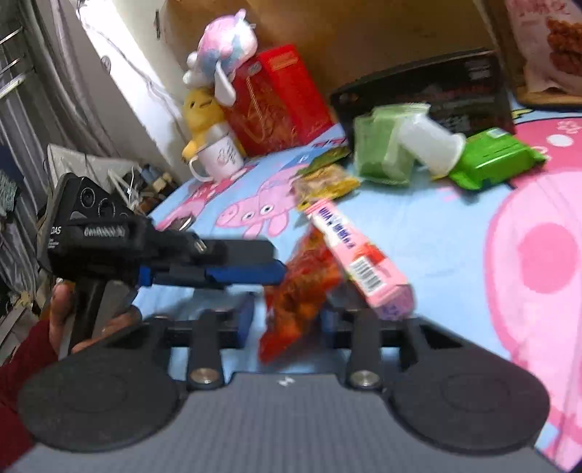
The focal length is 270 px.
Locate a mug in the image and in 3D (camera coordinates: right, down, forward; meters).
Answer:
(218,156), at (-0.137, -0.163, 0.535)

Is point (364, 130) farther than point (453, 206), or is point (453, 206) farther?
point (364, 130)

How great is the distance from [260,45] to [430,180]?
508 millimetres

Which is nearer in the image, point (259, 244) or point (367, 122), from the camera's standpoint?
point (259, 244)

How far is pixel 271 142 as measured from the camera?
20.73 inches

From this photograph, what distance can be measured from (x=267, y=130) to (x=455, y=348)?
511 millimetres

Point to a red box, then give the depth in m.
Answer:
[279, 98], 0.432 m

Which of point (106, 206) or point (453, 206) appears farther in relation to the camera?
point (106, 206)

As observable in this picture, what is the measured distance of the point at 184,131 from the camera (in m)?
0.824

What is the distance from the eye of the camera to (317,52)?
44.2 centimetres

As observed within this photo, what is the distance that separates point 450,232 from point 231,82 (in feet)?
1.615

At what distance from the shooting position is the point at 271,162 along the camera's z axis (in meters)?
0.472

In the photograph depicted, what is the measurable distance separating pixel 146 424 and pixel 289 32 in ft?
1.965

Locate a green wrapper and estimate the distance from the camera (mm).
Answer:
(494,159), 140 mm

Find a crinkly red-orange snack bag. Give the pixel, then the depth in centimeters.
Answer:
(294, 291), 14.3 centimeters

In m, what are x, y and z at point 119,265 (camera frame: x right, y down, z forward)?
(-0.104, 0.019, 0.147)

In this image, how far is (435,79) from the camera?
0.193 meters

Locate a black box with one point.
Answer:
(437, 91)

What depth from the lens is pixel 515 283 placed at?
0.096 m

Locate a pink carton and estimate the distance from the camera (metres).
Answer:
[356, 261], 0.130 metres

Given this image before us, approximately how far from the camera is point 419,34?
312mm

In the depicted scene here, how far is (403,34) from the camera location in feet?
1.074

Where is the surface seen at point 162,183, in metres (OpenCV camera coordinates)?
(-0.389, -0.164, 0.790)
